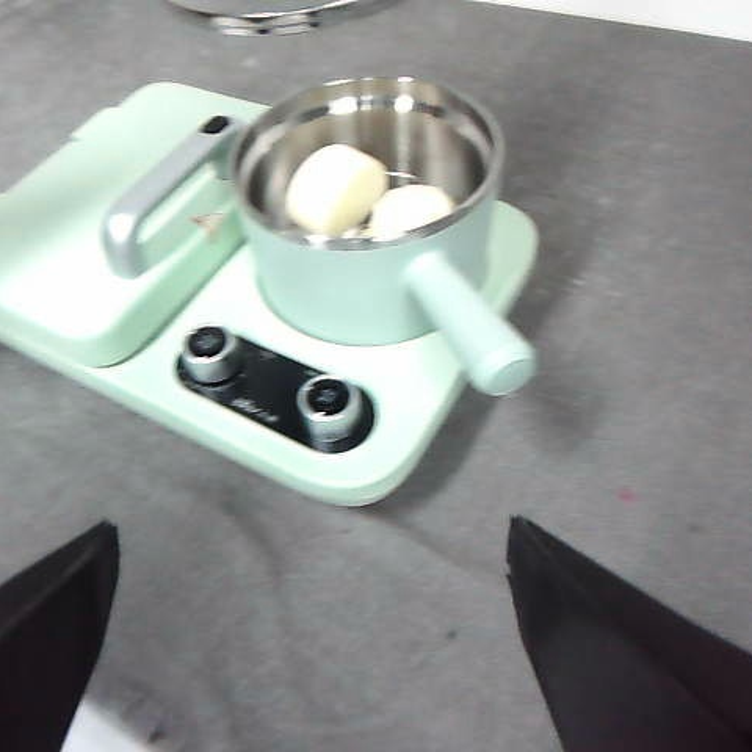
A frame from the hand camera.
1. Looking at this frame, should the TCP go left to align with the steamer seen at x=361, y=220? Return a boolean.
False
2. The steamer seen at x=361, y=220 relative to the end effector axis, up/down, as seen from the wrist camera? (in centimeters) Leave out the unit. Positive means down.
-0.3
3. how far forward must the claw go to be level with the steamer seen at x=361, y=220
(in centimeters) Leave out the unit.
33.7
